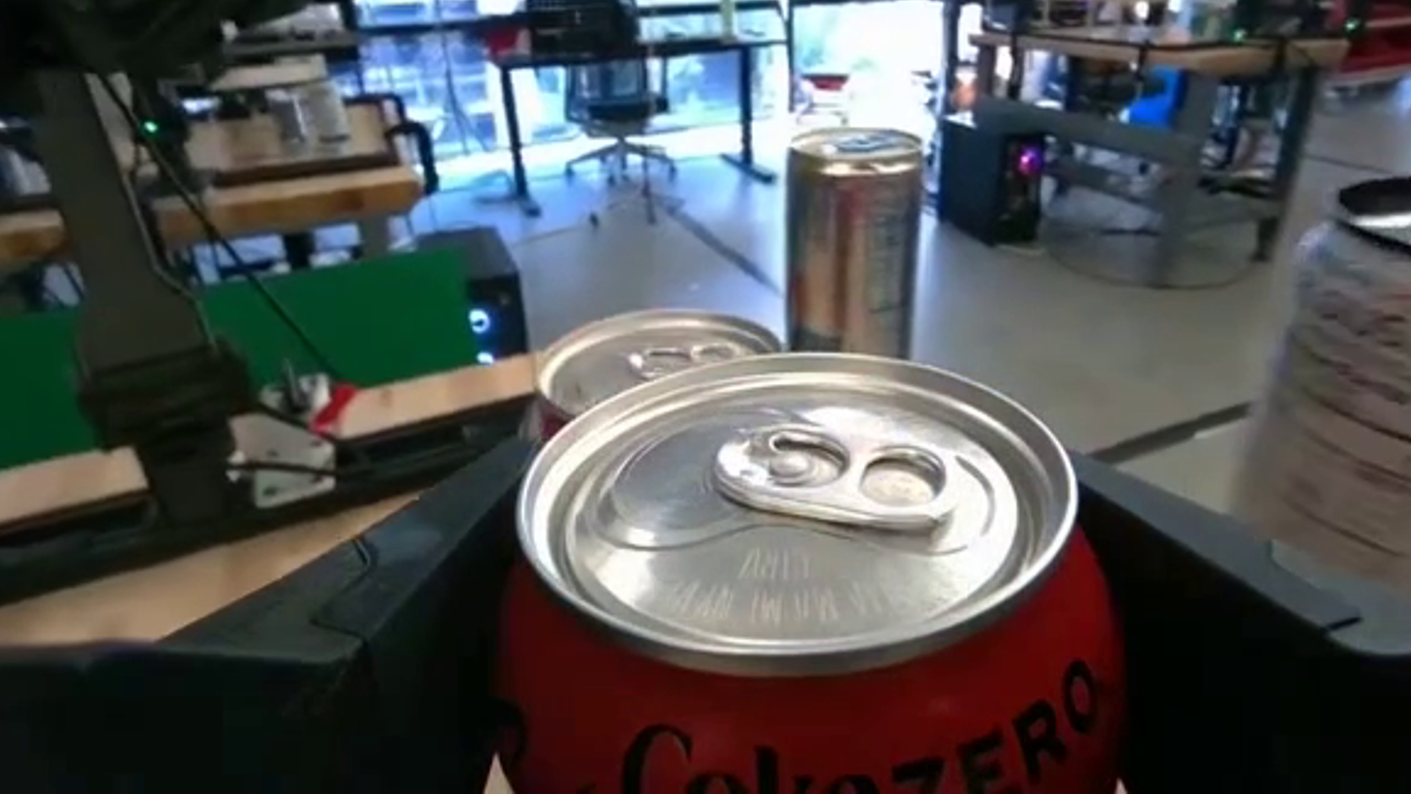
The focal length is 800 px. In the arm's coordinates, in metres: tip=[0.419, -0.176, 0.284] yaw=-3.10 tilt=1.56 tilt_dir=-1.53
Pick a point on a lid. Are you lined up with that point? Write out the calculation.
Lid: at (799, 508)
Spot straight below the gripper: (804, 480)
Error right in the image ≈ -0.003 m
Error up in the image ≈ -0.029 m
Image right, in the arm's axes = (cos(yaw), sin(yaw)) = (cos(-3.10), sin(-3.10)) = (-0.999, -0.042)
Image up, in the arm's axes = (-sin(yaw), cos(yaw)) = (0.042, -0.999)
Move = error right × image right + error up × image up = -0.003 × (-0.999, -0.042) + (-0.029) × (0.042, -0.999) = (0.002, 0.029) m
Target = tip + move = (0.419, -0.176) + (0.002, 0.029) = (0.421, -0.147) m
Length of the move = √(0.002² + 0.029²) = 0.029 m
Lined up (within 0.02 m)? 0.029 ≥ 0.02, so no
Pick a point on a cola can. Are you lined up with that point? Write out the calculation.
Cola can: at (812, 613)
Spot straight below the gripper: (804, 480)
Error right in the image ≈ -0.003 m
Error up in the image ≈ -0.040 m
Image right, in the arm's axes = (cos(yaw), sin(yaw)) = (cos(-3.10), sin(-3.10)) = (-0.999, -0.042)
Image up, in the arm's axes = (-sin(yaw), cos(yaw)) = (0.042, -0.999)
Move = error right × image right + error up × image up = -0.003 × (-0.999, -0.042) + (-0.040) × (0.042, -0.999) = (0.001, 0.040) m
Target = tip + move = (0.419, -0.176) + (0.001, 0.040) = (0.420, -0.136) m
Length of the move = √(0.001² + 0.040²) = 0.040 m
Lined up (within 0.02 m)? 0.040 ≥ 0.02, so no
